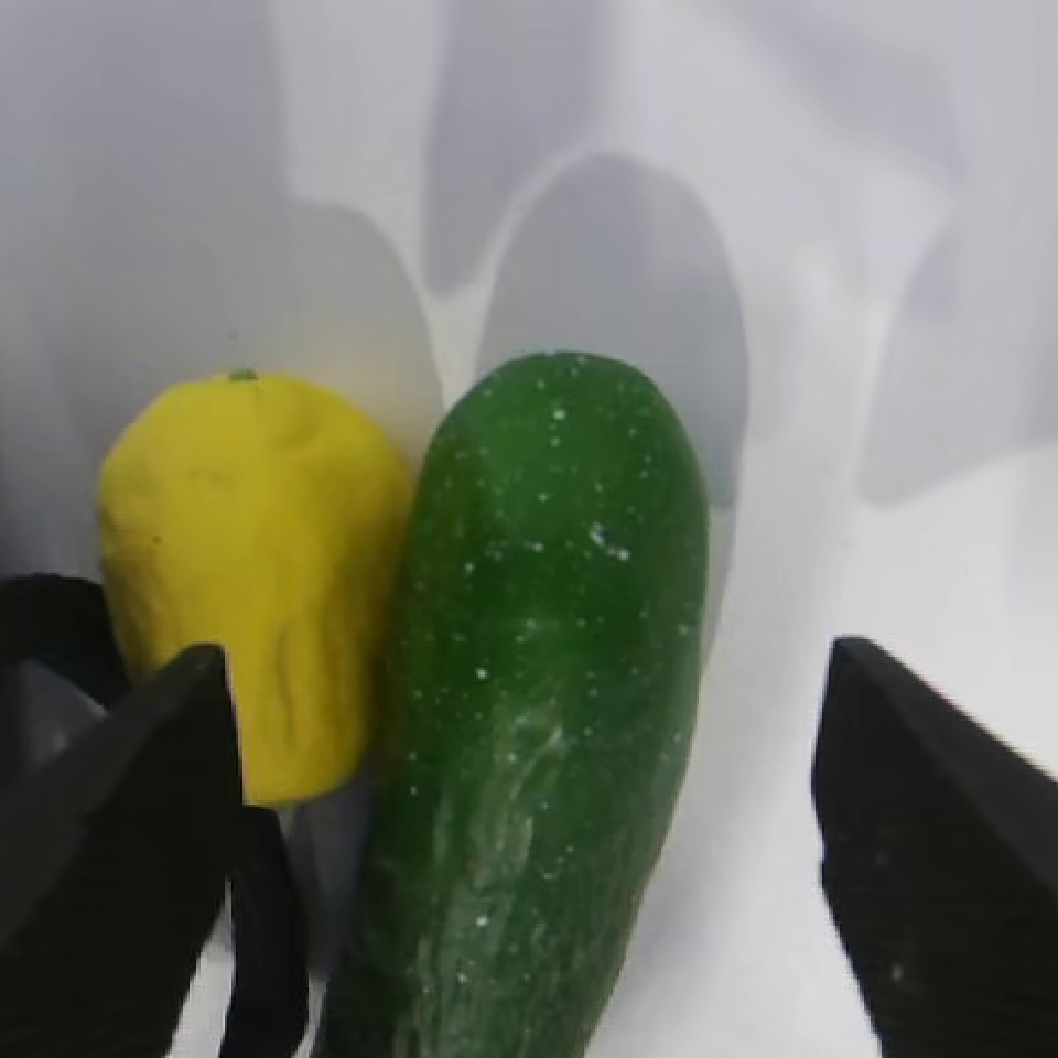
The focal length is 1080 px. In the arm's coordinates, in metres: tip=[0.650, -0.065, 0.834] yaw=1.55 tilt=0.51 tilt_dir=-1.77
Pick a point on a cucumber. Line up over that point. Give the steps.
Cucumber: at (547, 649)
Where the gripper would land: (576, 658)
Gap right in the picture ≈ -0.004 m
Gap up in the picture ≈ 0.001 m
Picture right, in the arm's axes = (cos(yaw), sin(yaw)) = (cos(1.55), sin(1.55)) = (0.021, 1.000)
Picture up, in the arm's axes = (-sin(yaw), cos(yaw)) = (-1.000, 0.021)
Move = gap right × picture right + gap up × picture up = -0.004 × (0.021, 1.000) + 0.001 × (-1.000, 0.021) = (-0.001, -0.004) m
Goal = tip + move = (0.650, -0.065) + (-0.001, -0.004) = (0.649, -0.069) m
Distance to move = √((-0.001)² + (-0.004)²) = 0.004 m
Lined up already (within 0.02 m)? 0.004 < 0.02, so yes
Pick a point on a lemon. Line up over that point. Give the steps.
Lemon: at (252, 494)
Where the gripper would land: (576, 658)
Gap right in the picture ≈ -0.050 m
Gap up in the picture ≈ 0.013 m
Picture right, in the arm's axes = (cos(yaw), sin(yaw)) = (cos(1.55), sin(1.55)) = (0.021, 1.000)
Picture up, in the arm's axes = (-sin(yaw), cos(yaw)) = (-1.000, 0.021)
Move = gap right × picture right + gap up × picture up = -0.050 × (0.021, 1.000) + 0.013 × (-1.000, 0.021) = (-0.014, -0.050) m
Goal = tip + move = (0.650, -0.065) + (-0.014, -0.050) = (0.636, -0.115) m
Distance to move = √((-0.014)² + (-0.050)²) = 0.052 m
Lined up already (within 0.02 m)? 0.052 ≥ 0.02, so no
